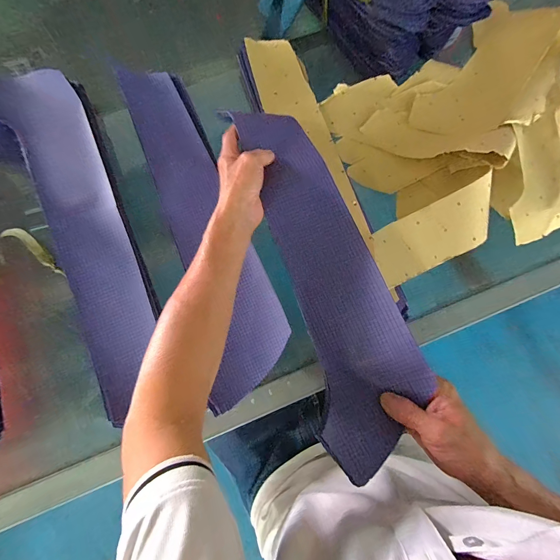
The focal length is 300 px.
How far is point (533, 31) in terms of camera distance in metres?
0.486

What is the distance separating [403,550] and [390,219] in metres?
0.414

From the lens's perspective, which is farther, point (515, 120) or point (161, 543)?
point (515, 120)

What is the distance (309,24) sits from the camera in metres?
0.549

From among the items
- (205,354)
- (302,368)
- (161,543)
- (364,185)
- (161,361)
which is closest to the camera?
(161,543)

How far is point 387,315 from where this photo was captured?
1.124 feet

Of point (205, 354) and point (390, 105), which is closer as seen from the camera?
point (205, 354)

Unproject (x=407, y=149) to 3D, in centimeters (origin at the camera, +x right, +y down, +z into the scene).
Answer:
(21.4, -21.8, 50.7)

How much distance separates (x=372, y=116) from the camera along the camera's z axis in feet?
1.712

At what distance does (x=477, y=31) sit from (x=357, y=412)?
726 millimetres

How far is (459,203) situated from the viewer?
445 millimetres

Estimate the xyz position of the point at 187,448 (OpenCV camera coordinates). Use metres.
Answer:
(-0.074, 0.136, 0.244)

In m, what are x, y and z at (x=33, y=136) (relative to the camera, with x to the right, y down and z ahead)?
(-0.366, -0.213, 0.450)

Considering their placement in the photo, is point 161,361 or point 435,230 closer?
point 161,361

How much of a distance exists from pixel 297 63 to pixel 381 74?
0.483 ft

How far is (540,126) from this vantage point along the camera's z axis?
47.7cm

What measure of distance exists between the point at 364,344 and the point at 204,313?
0.185 metres

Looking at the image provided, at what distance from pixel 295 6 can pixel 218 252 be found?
0.509m

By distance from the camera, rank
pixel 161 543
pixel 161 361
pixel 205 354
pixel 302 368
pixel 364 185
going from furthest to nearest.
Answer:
1. pixel 364 185
2. pixel 302 368
3. pixel 205 354
4. pixel 161 361
5. pixel 161 543

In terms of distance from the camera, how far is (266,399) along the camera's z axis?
1.387 feet

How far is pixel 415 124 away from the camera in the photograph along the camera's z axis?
51.2 cm

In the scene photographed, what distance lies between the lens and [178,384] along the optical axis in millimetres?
252

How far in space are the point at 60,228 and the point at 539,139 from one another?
0.734m
